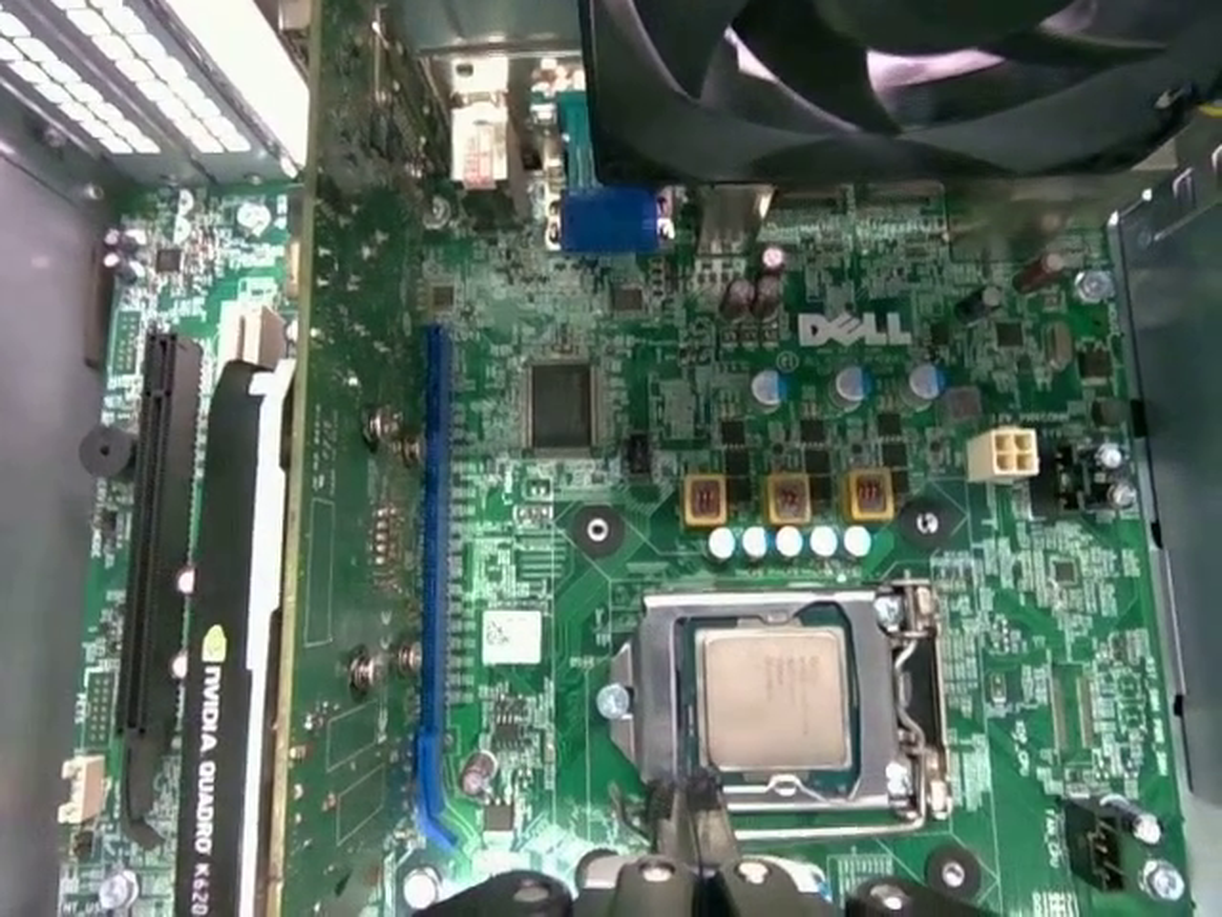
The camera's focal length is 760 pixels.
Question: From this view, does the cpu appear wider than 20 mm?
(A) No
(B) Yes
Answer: (B) Yes

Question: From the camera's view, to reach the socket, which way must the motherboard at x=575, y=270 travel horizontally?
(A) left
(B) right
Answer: (B) right

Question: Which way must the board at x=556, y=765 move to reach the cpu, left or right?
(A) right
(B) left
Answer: (A) right

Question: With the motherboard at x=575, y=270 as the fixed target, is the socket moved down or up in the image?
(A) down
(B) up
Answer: (B) up

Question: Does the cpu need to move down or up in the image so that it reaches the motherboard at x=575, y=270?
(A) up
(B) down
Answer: (A) up

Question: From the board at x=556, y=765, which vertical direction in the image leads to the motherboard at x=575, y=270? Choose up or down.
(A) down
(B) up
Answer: (B) up

